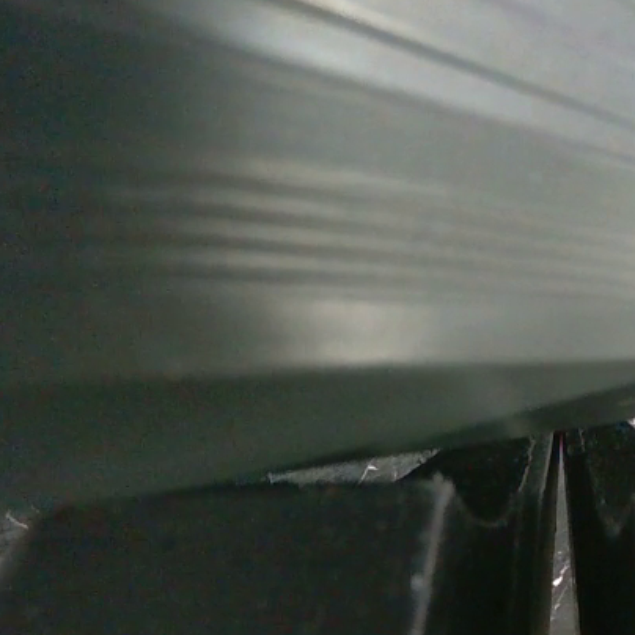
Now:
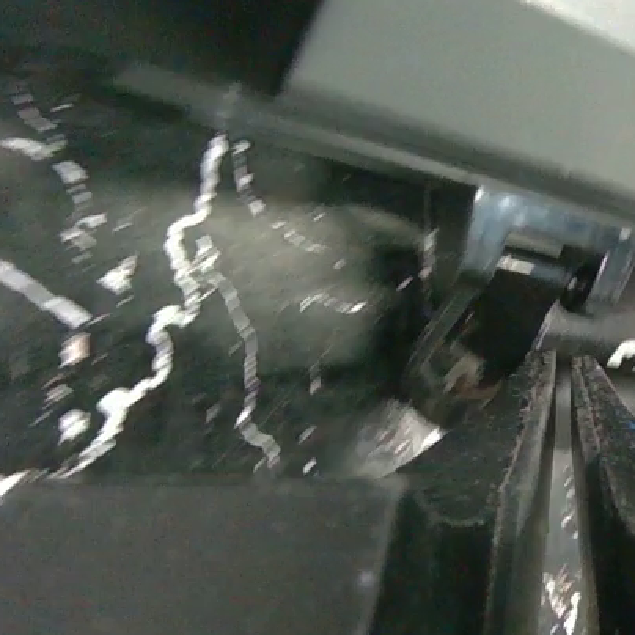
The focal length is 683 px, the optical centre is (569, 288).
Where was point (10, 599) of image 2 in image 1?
on the gripper
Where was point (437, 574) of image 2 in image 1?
on the gripper
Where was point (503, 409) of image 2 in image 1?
on the gripper
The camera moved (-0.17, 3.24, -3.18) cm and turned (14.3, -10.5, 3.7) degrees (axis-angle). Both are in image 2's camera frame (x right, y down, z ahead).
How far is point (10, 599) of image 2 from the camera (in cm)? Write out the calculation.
In image 1: it moves with the camera, so can't triangulate
Depth ≈ 3.0 cm
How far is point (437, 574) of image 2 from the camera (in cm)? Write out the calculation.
In image 1: it moves with the camera, so can't triangulate
Depth ≈ 4.7 cm
